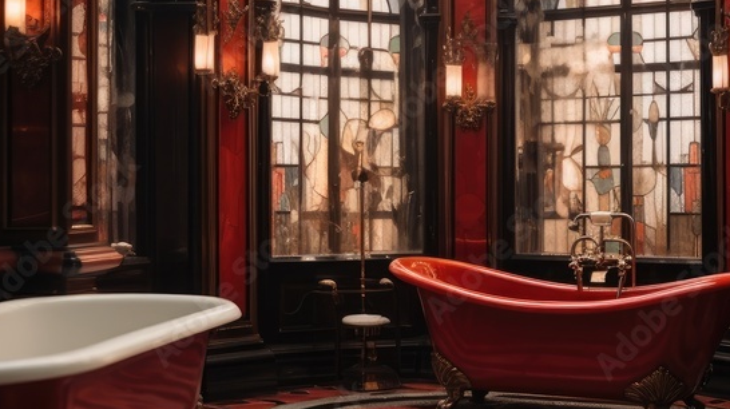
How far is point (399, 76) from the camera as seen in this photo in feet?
26.3

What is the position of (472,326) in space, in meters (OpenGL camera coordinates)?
(0.56, -0.64, -6.00)

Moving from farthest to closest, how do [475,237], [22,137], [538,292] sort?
[475,237] > [538,292] > [22,137]

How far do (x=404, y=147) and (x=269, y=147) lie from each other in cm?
108

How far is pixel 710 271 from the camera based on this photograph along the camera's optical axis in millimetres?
7170

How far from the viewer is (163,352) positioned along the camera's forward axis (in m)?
4.01

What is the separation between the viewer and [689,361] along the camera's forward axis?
18.5 ft

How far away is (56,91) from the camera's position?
4.91 meters

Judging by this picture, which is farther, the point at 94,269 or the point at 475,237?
the point at 475,237

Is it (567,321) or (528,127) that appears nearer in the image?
(567,321)

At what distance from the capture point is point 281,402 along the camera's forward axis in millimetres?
6479

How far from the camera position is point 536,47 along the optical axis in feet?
26.4

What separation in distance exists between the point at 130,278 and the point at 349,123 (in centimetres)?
204

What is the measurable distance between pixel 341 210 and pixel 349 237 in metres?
0.19

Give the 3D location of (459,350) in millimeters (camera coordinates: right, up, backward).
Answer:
(497, -773, -6073)

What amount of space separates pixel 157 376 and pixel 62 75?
5.19ft

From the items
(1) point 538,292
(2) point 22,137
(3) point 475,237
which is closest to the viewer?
(2) point 22,137

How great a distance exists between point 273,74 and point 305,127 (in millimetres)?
808

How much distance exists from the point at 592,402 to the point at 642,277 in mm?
1397

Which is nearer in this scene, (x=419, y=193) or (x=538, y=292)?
(x=538, y=292)

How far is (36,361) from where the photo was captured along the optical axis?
304cm

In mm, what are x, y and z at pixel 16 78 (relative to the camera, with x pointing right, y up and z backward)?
(-1474, 535, -4862)

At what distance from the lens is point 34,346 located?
14.8 ft
